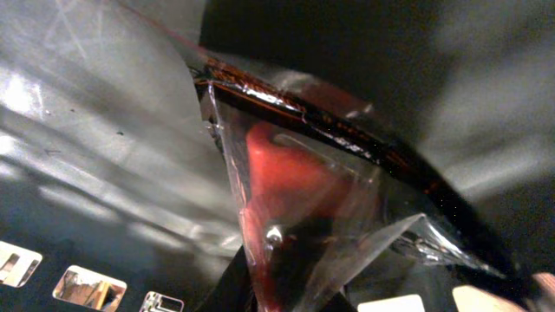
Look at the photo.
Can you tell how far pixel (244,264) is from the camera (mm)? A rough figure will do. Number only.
76
